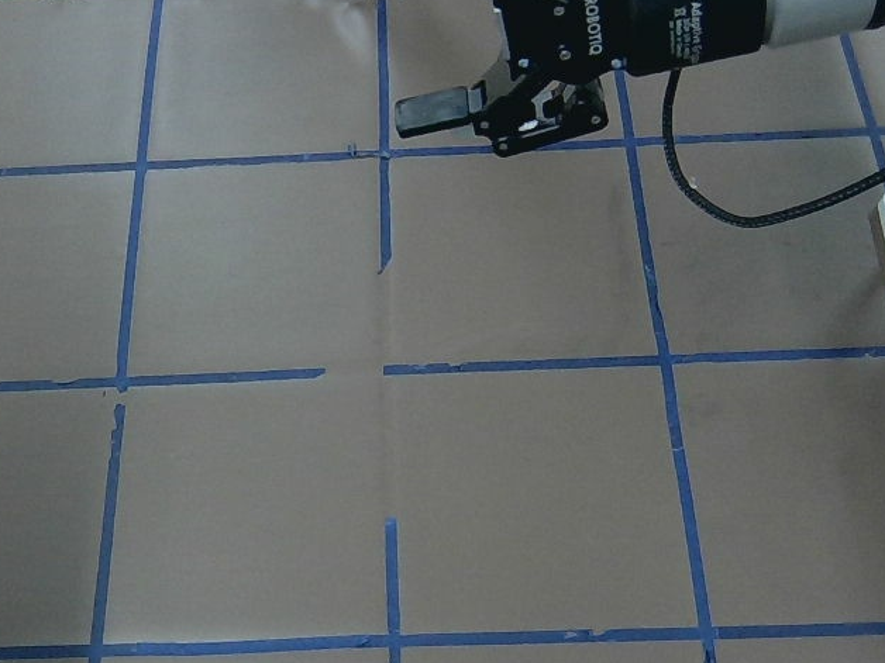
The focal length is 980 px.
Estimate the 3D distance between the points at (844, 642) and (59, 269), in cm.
76.0
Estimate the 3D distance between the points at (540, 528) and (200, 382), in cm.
32.8
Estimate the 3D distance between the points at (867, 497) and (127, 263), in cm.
68.9
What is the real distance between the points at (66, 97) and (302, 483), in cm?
50.6
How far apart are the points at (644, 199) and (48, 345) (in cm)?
58.1
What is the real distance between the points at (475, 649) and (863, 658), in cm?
30.0
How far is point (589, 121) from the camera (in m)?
0.493
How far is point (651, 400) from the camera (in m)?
0.860
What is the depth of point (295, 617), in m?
0.798
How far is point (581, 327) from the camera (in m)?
0.896
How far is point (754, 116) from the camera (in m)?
0.979
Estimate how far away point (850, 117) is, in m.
0.971
